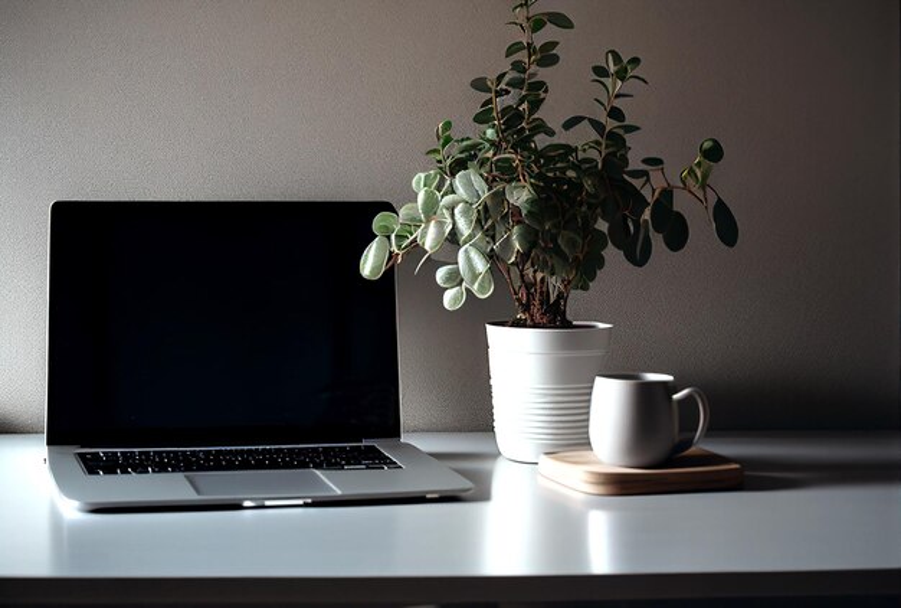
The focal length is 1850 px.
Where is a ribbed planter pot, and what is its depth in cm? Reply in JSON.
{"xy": [543, 385], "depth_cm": 167.2}
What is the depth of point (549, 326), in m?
1.71
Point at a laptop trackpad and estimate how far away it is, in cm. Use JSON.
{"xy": [261, 484], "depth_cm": 151.3}
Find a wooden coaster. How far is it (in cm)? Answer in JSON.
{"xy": [642, 479], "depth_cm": 153.8}
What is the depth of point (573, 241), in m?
1.65
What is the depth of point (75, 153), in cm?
180.0
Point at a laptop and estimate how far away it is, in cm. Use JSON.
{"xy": [225, 359], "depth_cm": 173.2}
